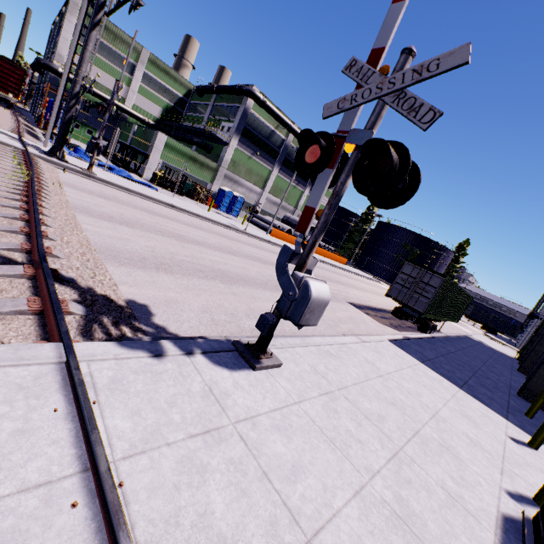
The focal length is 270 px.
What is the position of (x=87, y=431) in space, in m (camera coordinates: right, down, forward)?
(-1.52, 1.31, 2.23)

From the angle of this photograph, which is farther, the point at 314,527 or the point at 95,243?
the point at 95,243

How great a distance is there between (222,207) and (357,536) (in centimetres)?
3470

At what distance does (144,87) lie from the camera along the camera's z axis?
3888 centimetres

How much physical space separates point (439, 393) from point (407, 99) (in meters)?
7.14

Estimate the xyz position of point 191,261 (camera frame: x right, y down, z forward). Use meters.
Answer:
(-2.75, -0.36, 9.31)

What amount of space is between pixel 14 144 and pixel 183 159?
19.2m

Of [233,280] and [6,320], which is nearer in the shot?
[6,320]

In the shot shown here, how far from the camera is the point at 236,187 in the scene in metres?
37.0

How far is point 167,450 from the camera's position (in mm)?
2494

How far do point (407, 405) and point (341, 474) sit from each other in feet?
10.9

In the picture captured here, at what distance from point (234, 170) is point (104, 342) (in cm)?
3537

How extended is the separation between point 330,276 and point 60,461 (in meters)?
22.3

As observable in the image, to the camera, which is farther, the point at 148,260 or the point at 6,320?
the point at 148,260

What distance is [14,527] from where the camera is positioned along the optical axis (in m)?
1.64

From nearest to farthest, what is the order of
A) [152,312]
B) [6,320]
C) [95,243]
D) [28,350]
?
[28,350] → [6,320] → [152,312] → [95,243]

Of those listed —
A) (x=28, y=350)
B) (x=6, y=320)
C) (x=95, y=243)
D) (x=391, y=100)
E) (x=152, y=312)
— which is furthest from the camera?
(x=95, y=243)

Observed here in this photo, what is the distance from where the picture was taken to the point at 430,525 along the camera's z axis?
305 cm

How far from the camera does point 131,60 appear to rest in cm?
3672

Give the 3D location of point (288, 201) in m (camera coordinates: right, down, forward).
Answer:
(2.69, -11.51, 44.09)

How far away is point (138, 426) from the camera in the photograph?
2.59 metres

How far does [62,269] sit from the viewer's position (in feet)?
16.0

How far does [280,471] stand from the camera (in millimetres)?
2836
